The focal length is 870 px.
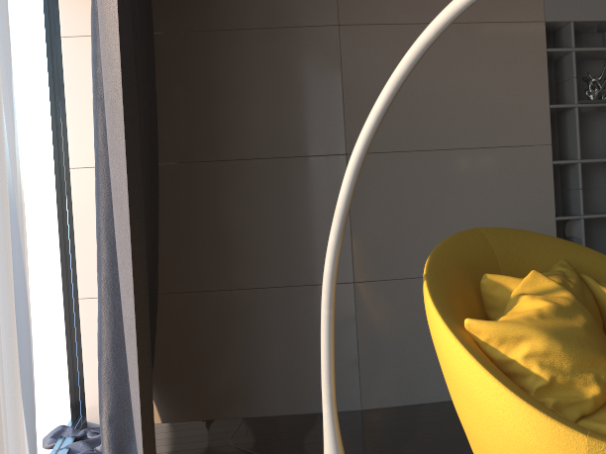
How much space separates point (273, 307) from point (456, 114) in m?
1.45

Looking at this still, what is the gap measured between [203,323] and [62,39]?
168 centimetres

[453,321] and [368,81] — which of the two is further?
[368,81]

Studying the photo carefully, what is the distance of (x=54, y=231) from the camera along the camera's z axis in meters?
4.60

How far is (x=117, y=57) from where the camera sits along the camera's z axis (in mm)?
2863

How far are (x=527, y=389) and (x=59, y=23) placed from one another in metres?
3.48

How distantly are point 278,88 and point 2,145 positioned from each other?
6.90 feet

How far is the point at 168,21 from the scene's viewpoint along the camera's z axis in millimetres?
4860

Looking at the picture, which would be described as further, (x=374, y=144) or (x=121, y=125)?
(x=374, y=144)

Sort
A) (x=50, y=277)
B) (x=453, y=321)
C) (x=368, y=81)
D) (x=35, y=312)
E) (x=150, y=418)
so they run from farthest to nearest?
(x=368, y=81) → (x=50, y=277) → (x=35, y=312) → (x=150, y=418) → (x=453, y=321)

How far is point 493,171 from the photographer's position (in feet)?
15.6

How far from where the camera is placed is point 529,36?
474 cm

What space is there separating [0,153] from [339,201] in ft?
3.38

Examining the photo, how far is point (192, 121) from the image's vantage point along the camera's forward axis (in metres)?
4.86

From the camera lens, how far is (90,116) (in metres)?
4.94

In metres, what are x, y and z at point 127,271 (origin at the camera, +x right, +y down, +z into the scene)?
(-0.54, 0.14, 2.89)

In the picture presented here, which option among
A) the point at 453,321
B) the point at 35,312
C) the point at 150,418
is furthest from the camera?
the point at 35,312

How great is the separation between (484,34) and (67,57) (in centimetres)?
223

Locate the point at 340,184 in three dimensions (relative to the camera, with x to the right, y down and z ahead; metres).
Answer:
(0.20, -0.23, 4.76)

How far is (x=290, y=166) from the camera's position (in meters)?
4.79

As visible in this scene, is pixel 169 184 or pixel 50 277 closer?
pixel 50 277

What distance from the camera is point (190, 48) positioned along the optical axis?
485cm

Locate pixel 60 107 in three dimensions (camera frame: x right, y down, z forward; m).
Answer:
(-1.28, -0.65, 5.06)
